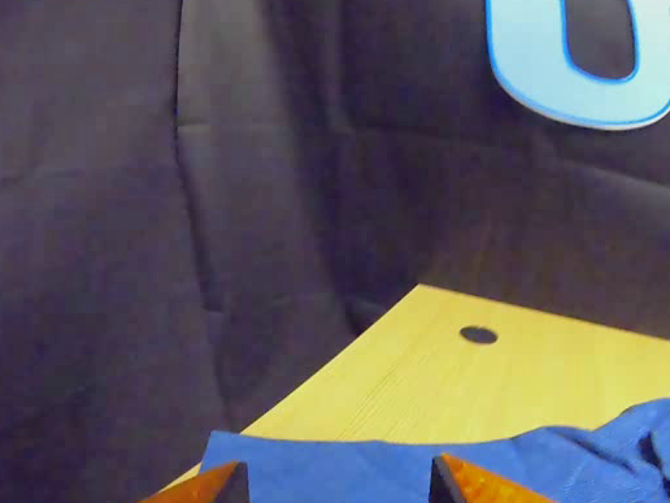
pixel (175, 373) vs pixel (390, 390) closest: pixel (390, 390)
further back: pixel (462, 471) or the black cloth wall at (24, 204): black cloth wall at (24, 204)
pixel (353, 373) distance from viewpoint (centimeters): 40
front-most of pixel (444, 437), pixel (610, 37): pixel (444, 437)
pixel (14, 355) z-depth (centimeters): 35
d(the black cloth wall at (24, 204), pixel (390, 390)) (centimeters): 45
